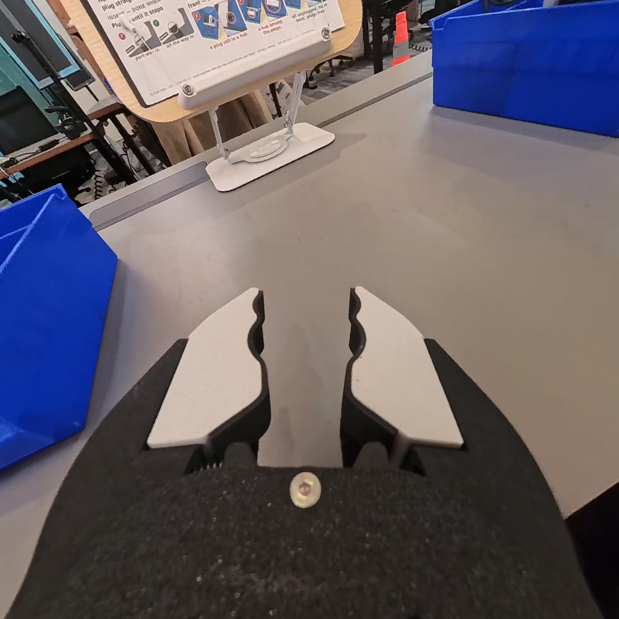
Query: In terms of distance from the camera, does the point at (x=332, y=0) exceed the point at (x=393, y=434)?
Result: yep
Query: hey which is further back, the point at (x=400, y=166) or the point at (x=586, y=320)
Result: the point at (x=400, y=166)
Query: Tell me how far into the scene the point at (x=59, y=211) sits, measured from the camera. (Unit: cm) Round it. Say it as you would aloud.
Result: twenty-nine centimetres
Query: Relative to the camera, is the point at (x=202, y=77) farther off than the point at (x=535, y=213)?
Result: yep
